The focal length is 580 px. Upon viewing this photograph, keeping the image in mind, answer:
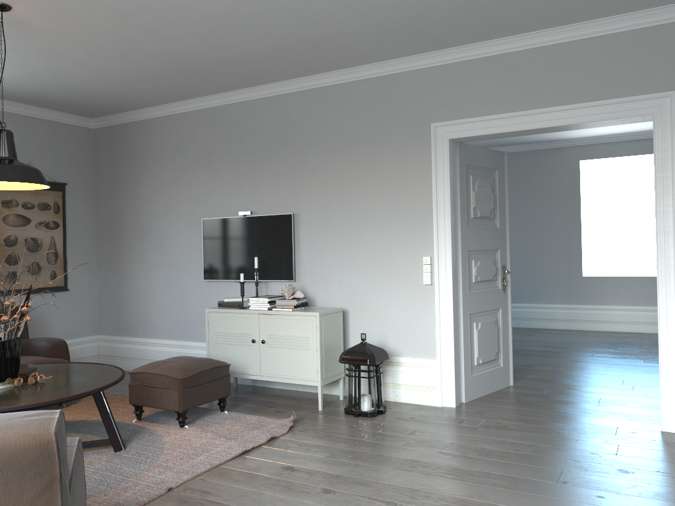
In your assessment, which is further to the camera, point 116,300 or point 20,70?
point 116,300

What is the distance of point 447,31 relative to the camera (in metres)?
4.07

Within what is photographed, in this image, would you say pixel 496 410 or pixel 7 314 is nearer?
pixel 7 314

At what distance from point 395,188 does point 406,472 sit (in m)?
2.30

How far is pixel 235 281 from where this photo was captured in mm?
5499

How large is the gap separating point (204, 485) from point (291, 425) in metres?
1.01

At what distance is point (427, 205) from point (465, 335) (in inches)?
42.4

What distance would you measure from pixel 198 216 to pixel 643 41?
4.03 meters

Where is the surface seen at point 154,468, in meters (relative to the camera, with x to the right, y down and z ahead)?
(-1.05, 1.26, 3.34)

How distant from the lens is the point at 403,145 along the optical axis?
4.70 meters

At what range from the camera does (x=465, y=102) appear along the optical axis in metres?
4.44

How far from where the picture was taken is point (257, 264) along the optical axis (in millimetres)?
5017

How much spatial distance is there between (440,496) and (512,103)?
2780 millimetres

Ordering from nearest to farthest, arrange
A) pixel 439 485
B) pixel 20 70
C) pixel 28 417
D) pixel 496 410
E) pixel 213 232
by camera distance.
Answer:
pixel 28 417 → pixel 439 485 → pixel 496 410 → pixel 20 70 → pixel 213 232

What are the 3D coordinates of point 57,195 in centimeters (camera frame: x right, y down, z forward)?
(-290, -56, 606)

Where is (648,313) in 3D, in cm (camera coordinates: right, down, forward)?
(423, 88, 796)

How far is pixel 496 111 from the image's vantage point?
4.33 m

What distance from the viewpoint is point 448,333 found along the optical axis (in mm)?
4511

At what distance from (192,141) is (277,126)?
1.04 m

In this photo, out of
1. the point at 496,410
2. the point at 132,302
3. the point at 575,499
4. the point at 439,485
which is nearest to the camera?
the point at 575,499

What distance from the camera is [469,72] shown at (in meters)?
4.43

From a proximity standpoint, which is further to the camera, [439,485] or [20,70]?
[20,70]

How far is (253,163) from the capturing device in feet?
17.8
